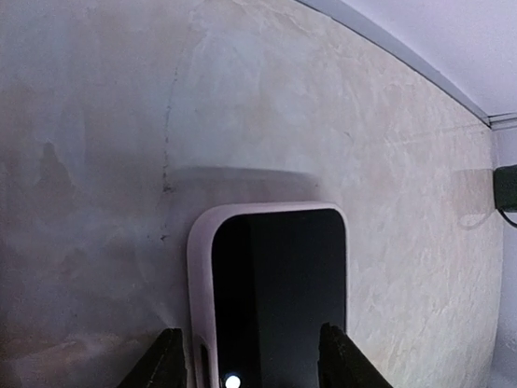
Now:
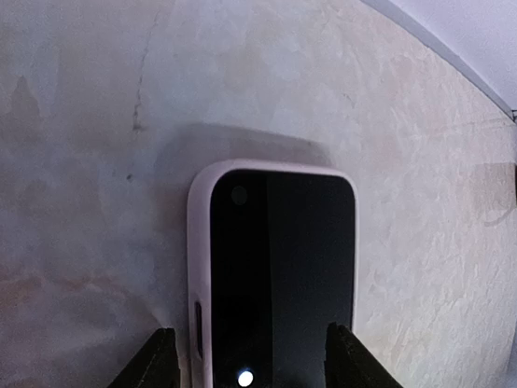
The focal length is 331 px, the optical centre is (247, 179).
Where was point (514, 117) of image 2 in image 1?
[490, 123]
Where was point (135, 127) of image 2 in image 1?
[165, 189]
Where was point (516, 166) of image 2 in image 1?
[494, 172]
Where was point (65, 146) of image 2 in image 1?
[100, 214]
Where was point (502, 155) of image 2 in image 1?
[480, 163]
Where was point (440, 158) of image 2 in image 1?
[427, 178]
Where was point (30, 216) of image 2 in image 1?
[72, 285]
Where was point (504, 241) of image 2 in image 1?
[484, 245]
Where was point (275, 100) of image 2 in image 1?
[287, 147]
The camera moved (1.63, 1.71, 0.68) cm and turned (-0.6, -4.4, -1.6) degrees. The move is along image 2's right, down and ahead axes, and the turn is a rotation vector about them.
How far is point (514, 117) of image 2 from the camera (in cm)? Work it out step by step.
Match in image 1: (490, 123)
Lens distortion: too large to triangulate
Depth by eye ≈ 55.0 cm
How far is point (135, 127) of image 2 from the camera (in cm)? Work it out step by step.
Match in image 1: (165, 189)
Lens distortion: small
Corrected for the turn = (165, 189) rotated by (0.6, 4.4, 1.6) degrees = (191, 183)
Shift in x = 191 - 135 = 56 px
Pixels from centre = 191 - 247 = -56 px
Depth = (focal length * move right - pixels from centre * move ahead) / shift = (331 * 1.63 - (-56) * 0.68) / 56 = (539.53 - (-38.08)) / 56 = 577.61 / 56 = 10.3 cm
